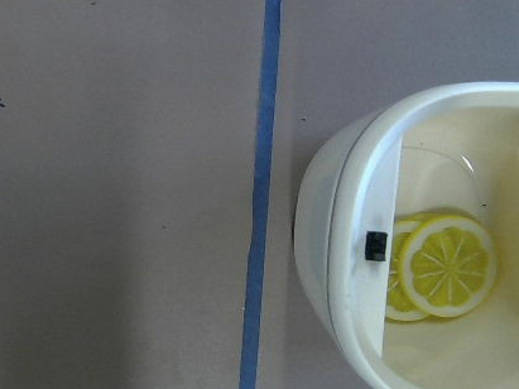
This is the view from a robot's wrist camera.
Q1. Can you estimate how wide the lemon seen at (447, 257) actually is? In centimeters, please. Number only.
A1. 6.0

Q2. How far into the scene is the lemon seen at (447, 257), counting from the camera? In centimeters, please. Number only.
A2. 35.0

